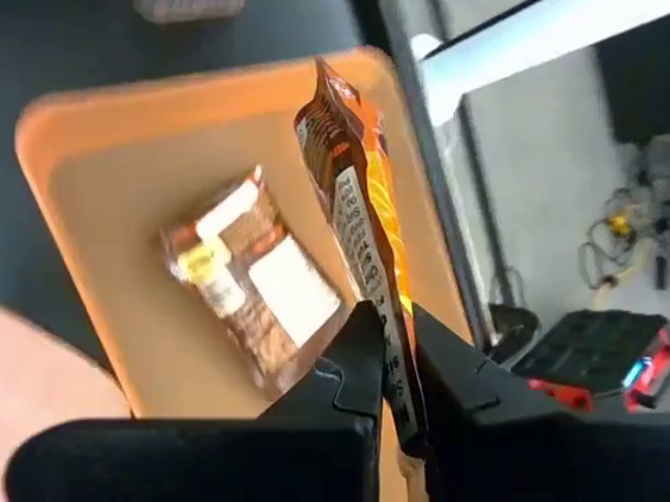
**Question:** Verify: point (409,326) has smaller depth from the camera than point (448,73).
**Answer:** Yes

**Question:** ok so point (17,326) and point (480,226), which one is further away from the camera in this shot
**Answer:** Point (480,226)

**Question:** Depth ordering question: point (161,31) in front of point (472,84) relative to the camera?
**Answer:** Yes

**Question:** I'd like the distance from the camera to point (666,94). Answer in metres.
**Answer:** 1.97 m

